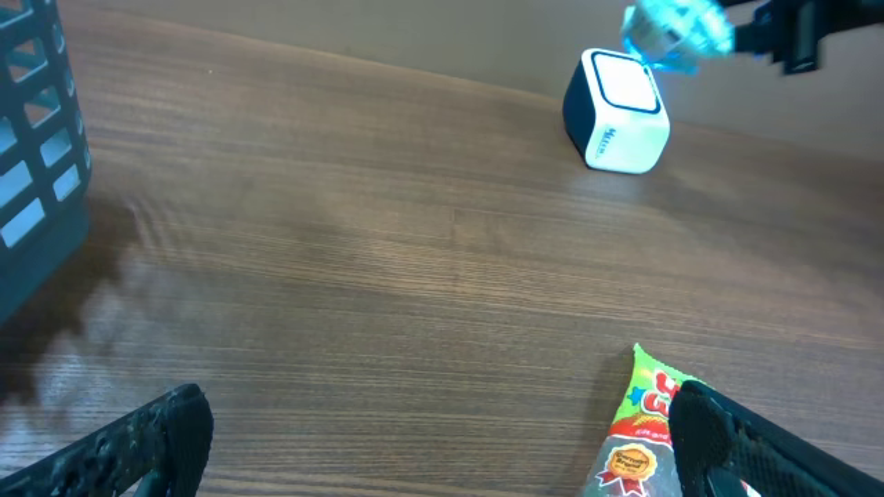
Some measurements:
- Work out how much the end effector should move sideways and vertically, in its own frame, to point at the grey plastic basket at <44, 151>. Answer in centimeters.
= left by 19.3, then up by 2.0
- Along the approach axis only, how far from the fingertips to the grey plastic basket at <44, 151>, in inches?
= 5.6
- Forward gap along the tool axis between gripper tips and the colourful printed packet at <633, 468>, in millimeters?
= 81
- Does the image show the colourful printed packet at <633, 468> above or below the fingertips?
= below
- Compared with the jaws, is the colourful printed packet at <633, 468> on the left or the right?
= right
